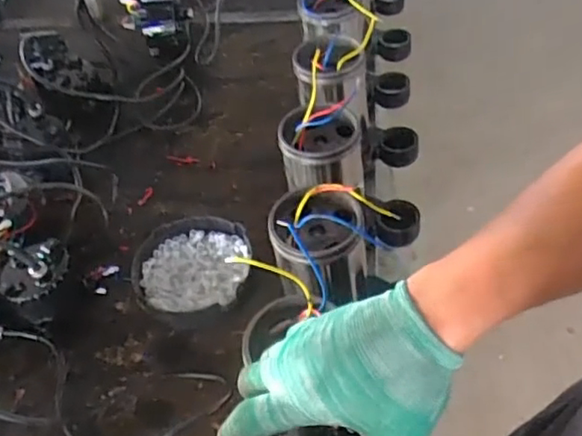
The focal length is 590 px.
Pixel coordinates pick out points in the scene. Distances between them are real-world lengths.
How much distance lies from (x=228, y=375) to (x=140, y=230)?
26.1cm

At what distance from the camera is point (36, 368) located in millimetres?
694

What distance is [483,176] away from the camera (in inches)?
78.83

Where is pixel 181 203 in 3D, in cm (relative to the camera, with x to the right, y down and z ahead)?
(-15.6, -2.1, 84.3)

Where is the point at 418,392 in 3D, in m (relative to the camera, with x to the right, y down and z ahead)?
(0.076, 0.105, 0.353)

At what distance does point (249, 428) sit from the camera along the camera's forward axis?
0.367 meters

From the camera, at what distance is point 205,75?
104.0cm

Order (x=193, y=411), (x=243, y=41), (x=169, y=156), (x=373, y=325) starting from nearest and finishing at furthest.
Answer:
(x=373, y=325) → (x=193, y=411) → (x=169, y=156) → (x=243, y=41)

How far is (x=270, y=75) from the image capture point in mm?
1034

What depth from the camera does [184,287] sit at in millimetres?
729

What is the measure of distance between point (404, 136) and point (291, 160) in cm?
25.5

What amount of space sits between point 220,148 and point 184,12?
1.075 feet

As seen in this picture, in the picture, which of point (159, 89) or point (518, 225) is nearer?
point (518, 225)

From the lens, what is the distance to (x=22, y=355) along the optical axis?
27.82 inches

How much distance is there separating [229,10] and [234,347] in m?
0.761

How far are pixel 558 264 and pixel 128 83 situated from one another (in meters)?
0.854

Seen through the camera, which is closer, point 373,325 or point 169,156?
point 373,325

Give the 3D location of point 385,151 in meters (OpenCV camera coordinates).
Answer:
(0.131, -0.092, 0.816)

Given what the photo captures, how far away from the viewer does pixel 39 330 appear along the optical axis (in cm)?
71.3

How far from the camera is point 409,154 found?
0.819 metres

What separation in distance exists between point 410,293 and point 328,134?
0.318 m

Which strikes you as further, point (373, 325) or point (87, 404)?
point (87, 404)

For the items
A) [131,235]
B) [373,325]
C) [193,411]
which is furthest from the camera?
[131,235]
